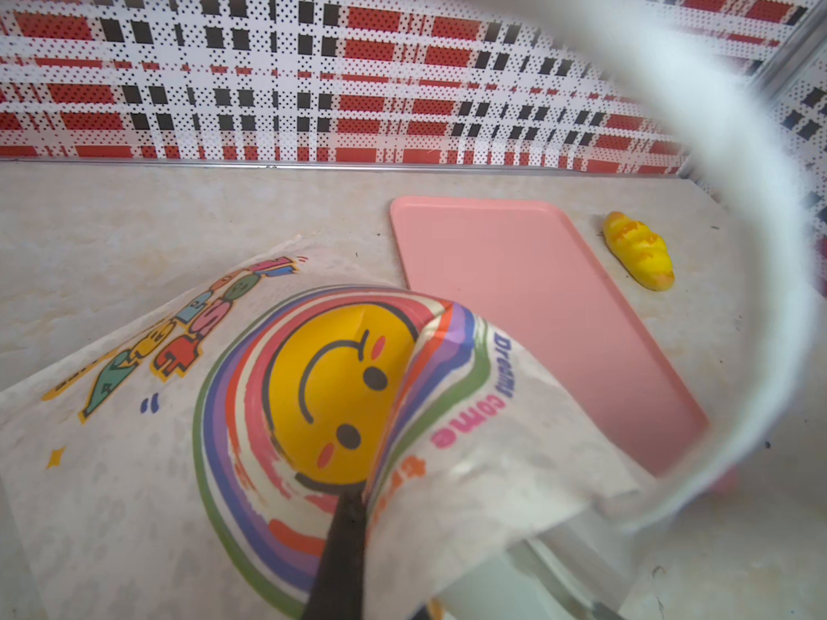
Tapping the yellow loaf at (637, 245) on its left edge sends it which way, toward the centre or away from the centre of the image? away from the centre
Panning which way, right or left, would carry the yellow loaf at (637, 245) out of view before it ever reaches the centre? left
